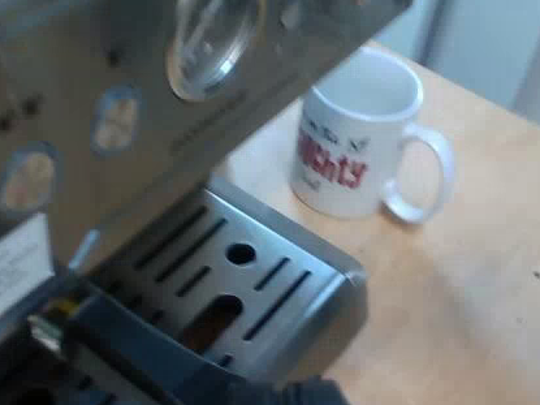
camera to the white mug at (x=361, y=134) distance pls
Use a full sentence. The camera is separated from the white mug at (x=361, y=134) by 52.9 cm.
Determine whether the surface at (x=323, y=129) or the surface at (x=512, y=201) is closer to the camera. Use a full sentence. Checking the surface at (x=323, y=129) against the surface at (x=512, y=201), the one with less depth is the surface at (x=323, y=129).
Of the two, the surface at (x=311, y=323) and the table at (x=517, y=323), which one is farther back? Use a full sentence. Of the surface at (x=311, y=323) and the table at (x=517, y=323), the more distant from the viewpoint is the table at (x=517, y=323).
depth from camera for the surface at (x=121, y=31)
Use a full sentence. The camera is separated from the surface at (x=121, y=31) by 19.2 cm.
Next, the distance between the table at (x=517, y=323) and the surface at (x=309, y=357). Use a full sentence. The distance from the table at (x=517, y=323) to the surface at (x=309, y=357) is 17.5 cm.
